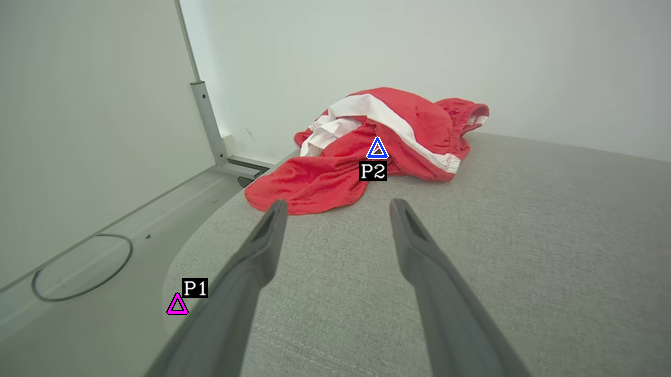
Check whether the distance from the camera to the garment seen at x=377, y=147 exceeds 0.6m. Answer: no
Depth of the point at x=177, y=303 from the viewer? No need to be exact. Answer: 0.24m
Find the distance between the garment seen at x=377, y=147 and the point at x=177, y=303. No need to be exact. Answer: 0.29m
